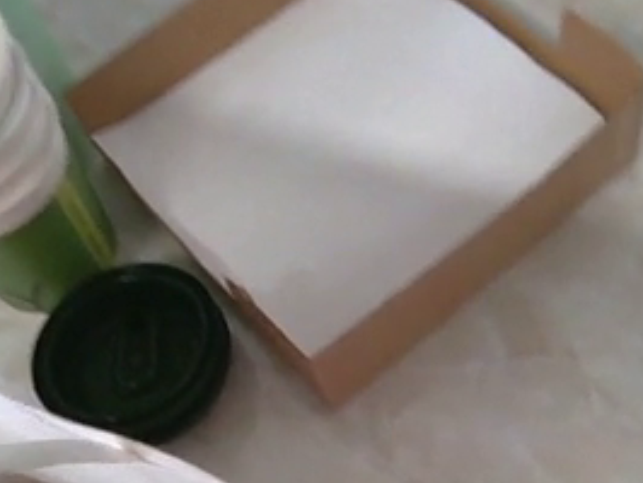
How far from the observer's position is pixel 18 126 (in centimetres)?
38.1

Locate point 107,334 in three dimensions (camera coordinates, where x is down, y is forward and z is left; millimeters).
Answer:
(46, 464, 102)

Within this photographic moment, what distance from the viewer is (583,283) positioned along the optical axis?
0.452m

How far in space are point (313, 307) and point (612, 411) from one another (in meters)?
0.149

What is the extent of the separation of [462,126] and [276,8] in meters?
0.134

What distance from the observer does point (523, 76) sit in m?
0.505

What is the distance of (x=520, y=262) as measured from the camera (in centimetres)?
46.5

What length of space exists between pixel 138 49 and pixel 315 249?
0.462ft

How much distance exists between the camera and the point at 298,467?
1.410 feet

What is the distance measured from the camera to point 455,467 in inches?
16.38

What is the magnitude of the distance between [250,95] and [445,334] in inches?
6.94

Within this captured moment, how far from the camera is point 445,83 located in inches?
20.17

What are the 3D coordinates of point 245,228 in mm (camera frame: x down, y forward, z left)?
(-6, 490, 38)

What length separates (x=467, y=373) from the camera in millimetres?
439

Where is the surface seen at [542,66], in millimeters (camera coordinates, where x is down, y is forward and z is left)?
(-91, 506, -117)

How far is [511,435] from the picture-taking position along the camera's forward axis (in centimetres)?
41.9

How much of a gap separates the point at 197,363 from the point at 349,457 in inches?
3.19
